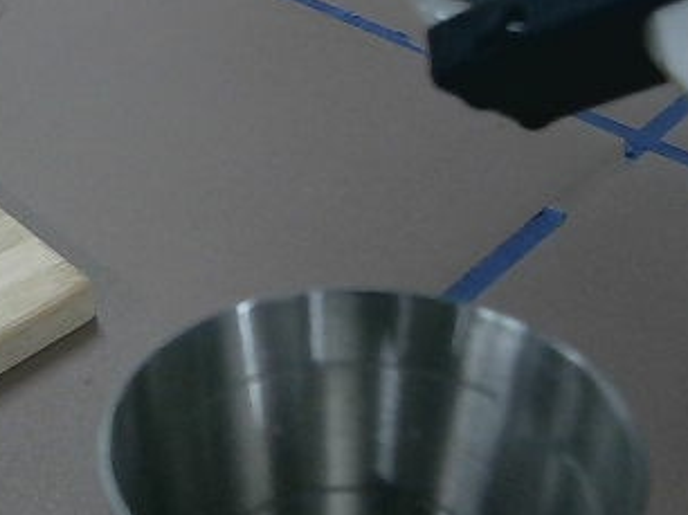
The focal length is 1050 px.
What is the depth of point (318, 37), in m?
0.547
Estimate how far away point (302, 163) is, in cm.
45.2
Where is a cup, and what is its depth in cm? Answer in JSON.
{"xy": [367, 484], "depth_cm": 17.2}
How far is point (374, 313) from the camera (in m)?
0.172
